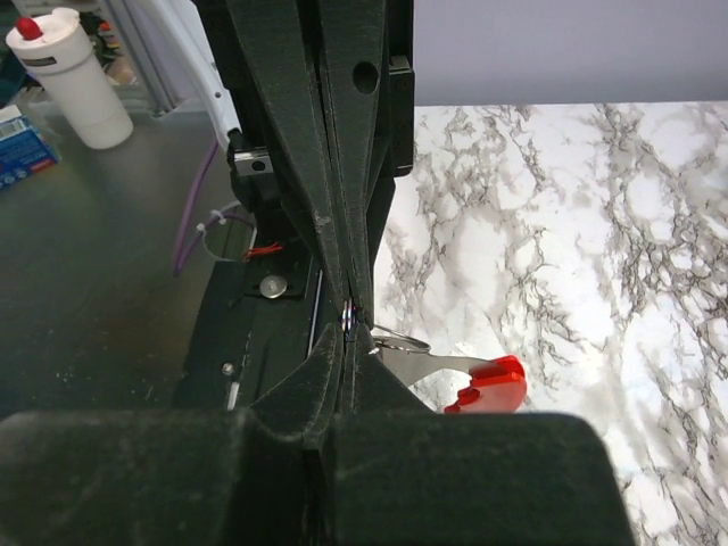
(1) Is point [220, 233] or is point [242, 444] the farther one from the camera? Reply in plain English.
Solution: Ranking point [220, 233] and point [242, 444] by depth, the farther comes out as point [220, 233].
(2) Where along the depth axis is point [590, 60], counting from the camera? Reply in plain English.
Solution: Relative to the camera, point [590, 60] sits at a depth of 64.0 cm.
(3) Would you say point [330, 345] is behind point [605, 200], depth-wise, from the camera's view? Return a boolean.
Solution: false
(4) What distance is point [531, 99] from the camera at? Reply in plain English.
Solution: Looking through the camera, point [531, 99] is about 69.1 cm away.
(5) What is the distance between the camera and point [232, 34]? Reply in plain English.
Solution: Relative to the camera, point [232, 34] sits at a depth of 14.6 cm.
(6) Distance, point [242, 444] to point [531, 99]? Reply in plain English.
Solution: The Euclidean distance from point [242, 444] to point [531, 99] measures 76.2 cm.
